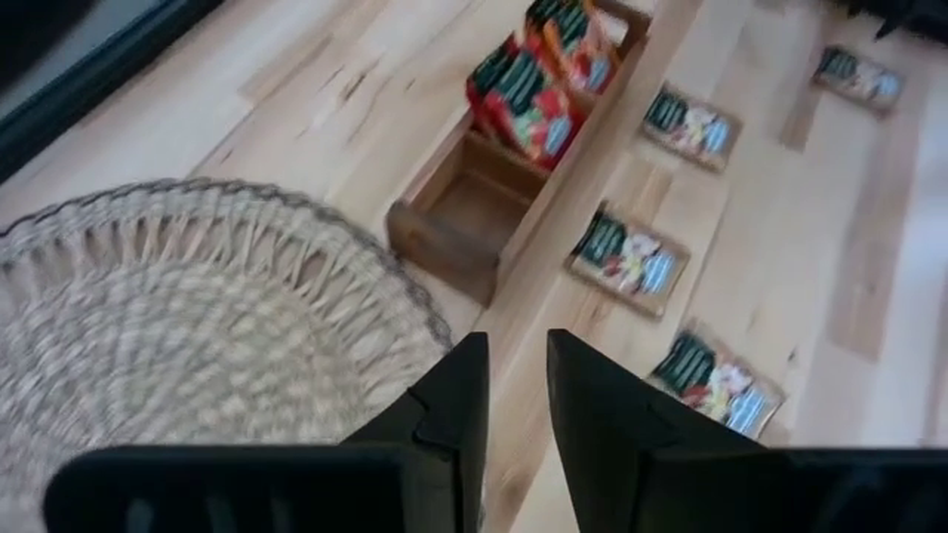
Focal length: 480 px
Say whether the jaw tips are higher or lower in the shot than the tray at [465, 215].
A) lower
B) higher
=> A
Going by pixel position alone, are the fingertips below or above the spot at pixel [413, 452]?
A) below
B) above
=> B
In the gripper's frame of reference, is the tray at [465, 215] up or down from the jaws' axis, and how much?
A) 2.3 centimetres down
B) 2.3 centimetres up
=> A
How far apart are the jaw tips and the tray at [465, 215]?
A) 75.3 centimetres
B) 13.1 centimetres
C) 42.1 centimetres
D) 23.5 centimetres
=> D
